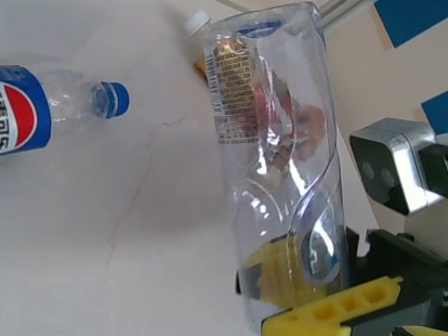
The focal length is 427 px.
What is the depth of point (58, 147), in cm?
35.3
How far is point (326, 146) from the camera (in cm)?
19.0
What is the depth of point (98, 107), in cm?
37.1
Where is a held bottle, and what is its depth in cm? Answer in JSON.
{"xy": [275, 147], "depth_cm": 19.0}
